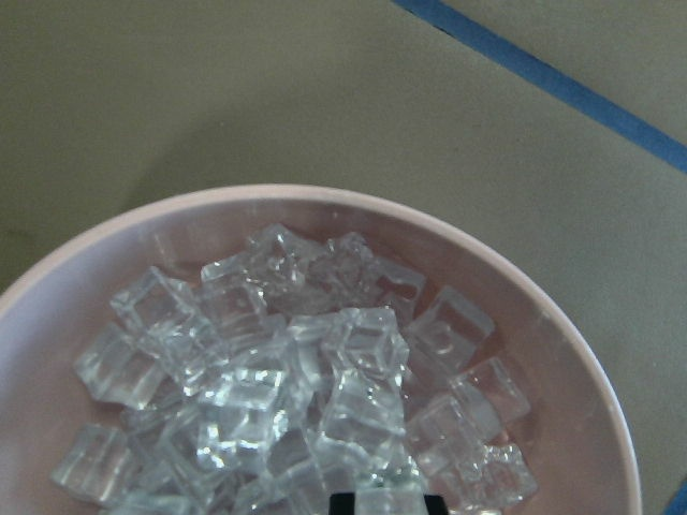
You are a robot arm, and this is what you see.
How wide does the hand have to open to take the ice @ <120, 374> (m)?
0.029 m.
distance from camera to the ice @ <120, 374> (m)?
0.182 m.
